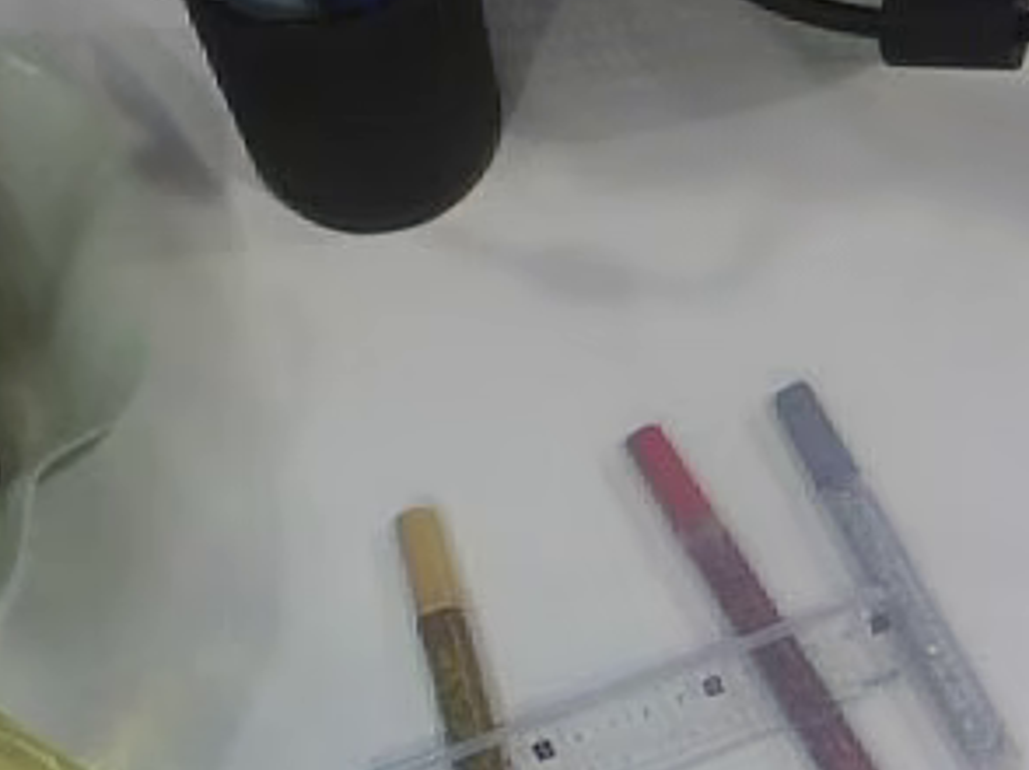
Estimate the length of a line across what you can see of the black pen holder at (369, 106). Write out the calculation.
Real span ≈ 7.4 cm
Edges: (208, 56), (481, 13)
Span in pixels = √((481 − 208)² + (56 − 13)²) = 276 px
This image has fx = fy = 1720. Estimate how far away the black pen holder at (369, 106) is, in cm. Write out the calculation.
Distance = focal length × real span ÷ span in pixels = 1720 × 7.4 ÷ 276 = 46.1 cm
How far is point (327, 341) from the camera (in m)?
0.52
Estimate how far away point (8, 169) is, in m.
0.50
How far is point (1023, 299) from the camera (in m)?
0.52
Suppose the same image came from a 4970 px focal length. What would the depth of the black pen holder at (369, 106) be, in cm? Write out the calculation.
Distance = focal length × real span ÷ span in pixels = 4970 × 7.4 ÷ 276 = 133.3 cm
